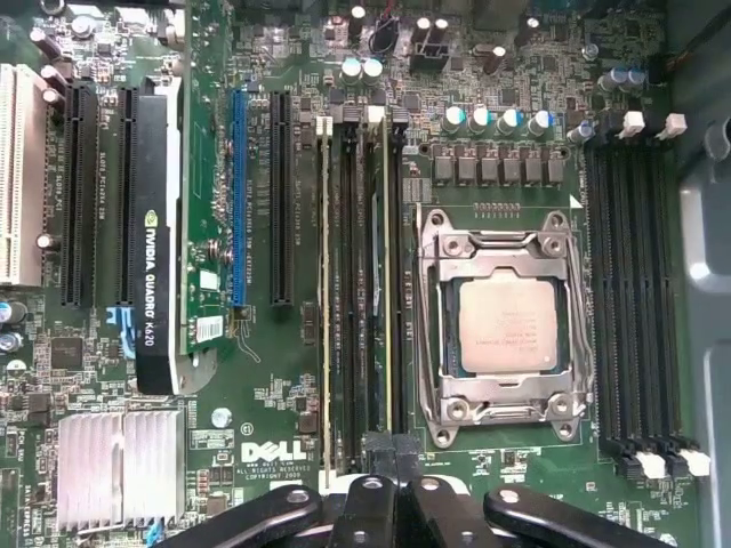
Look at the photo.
Give me the range from the camera to the CPU socket near column 506, row 325.
Options: 111 mm | 194 mm | 63 mm | 36 mm
194 mm
Depth reading at the surface at column 191, row 345?
Options: 124 mm | 81 mm
124 mm
how far the surface at column 324, row 172 from the CPU socket near column 506, row 325
Options: 59 mm | 35 mm | 100 mm
100 mm
How far away does the surface at column 312, row 91 sit from the point where this was shot?
Options: 200 mm | 338 mm
200 mm
Estimate how far the surface at column 312, row 91 lies from the surface at column 486, row 451 in the physical scene.
Options: 175 mm | 84 mm
175 mm
Give the depth of the surface at column 486, row 451 relative to the camera.
Options: 37 mm | 112 mm | 196 mm | 64 mm
196 mm
Camera-wise, the surface at column 324, row 172 or the surface at column 591, row 291, which is closer?
Options: the surface at column 591, row 291 | the surface at column 324, row 172
the surface at column 324, row 172
